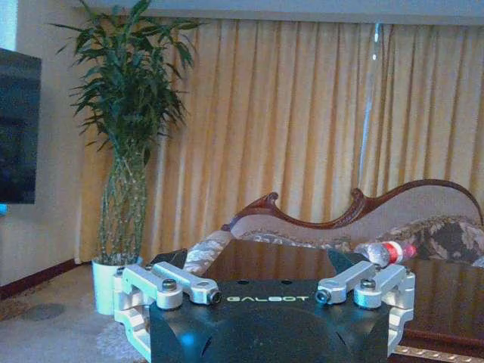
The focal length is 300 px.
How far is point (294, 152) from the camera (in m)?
2.567
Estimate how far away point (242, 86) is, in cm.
260.6
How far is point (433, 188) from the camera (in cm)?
194.7
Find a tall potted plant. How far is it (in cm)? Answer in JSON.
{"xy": [128, 94], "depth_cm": 191.1}
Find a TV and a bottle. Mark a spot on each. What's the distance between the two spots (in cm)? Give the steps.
TV: pixel (19, 68), depth: about 184.2 cm
Bottle: pixel (386, 252), depth: about 71.7 cm
Difference in the image plane: about 195.9 cm
Depth difference = 184.2 - 71.7 = 112.5 cm
Straight-line distance = sqrt(difference in the image plane^2 + depth difference^2) = sqrt(195.9^2 + 112.5^2) = 225.9 cm
